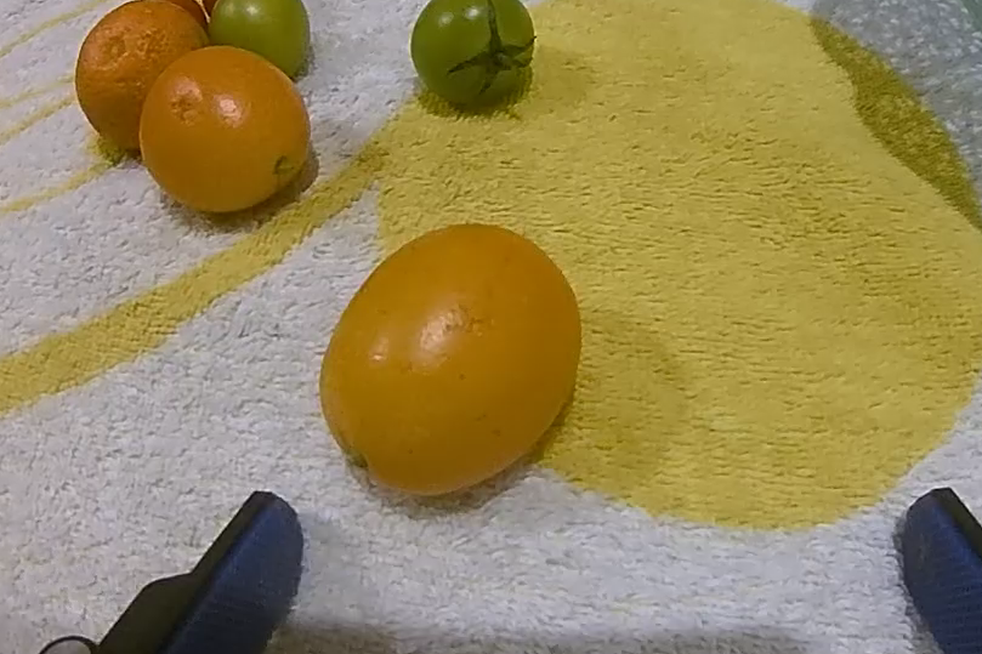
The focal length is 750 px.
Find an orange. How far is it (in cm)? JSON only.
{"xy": [452, 357], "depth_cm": 9.8}
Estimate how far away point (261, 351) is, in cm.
13.1
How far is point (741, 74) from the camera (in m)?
0.18
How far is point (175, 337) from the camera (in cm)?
13.2
